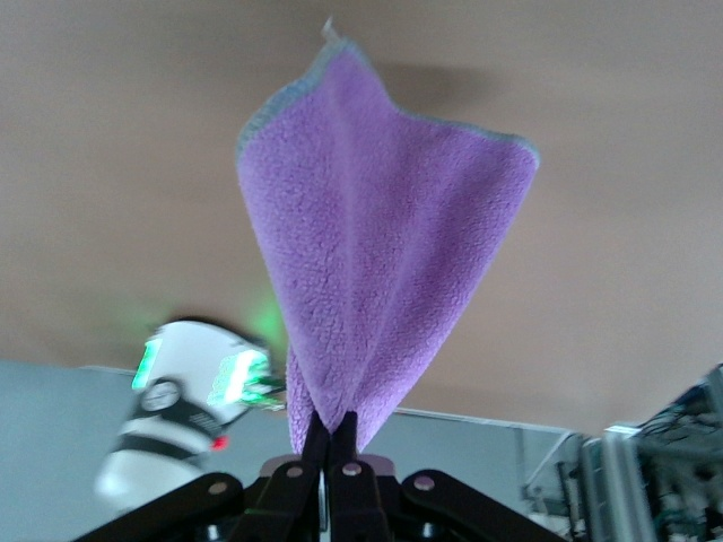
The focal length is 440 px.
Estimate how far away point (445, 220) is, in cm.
22.3
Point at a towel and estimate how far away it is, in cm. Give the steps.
Location: (382, 206)
Opposite edges: (246, 201), (455, 321)
Apparent size = sqrt((455 - 246)^2 + (321 - 201)^2) = 241 px
Actual size ≈ 10.6 cm
Distance from the camera = focal length * actual size / apparent size = 440 * 10.6 / 241 = 19.4 cm
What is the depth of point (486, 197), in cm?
23.0
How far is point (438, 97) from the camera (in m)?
0.318
